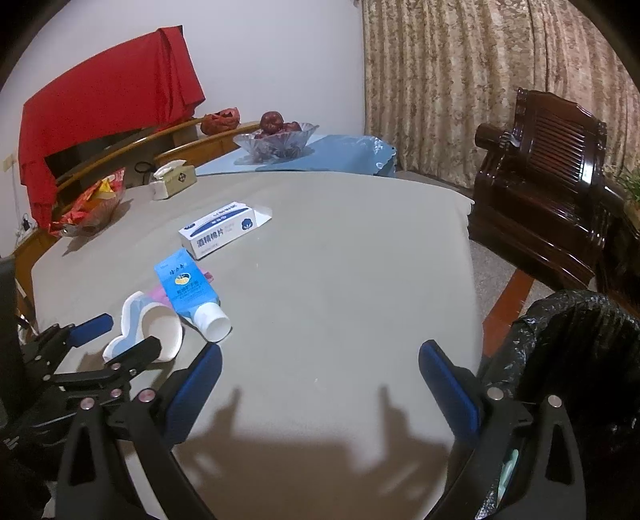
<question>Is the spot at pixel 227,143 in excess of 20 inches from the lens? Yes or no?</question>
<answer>yes</answer>
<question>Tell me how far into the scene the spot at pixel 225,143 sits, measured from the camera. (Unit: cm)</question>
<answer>Depth: 120.8 centimetres.</answer>
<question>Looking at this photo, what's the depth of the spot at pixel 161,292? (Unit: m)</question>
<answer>The spot at pixel 161,292 sits about 0.225 metres away.</answer>
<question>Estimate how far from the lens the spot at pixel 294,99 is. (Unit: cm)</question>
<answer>I'd estimate 165.6 centimetres.</answer>
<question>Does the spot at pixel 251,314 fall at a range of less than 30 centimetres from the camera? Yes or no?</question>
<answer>yes</answer>
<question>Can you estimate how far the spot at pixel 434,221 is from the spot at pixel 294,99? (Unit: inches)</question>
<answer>About 76.1 inches.</answer>
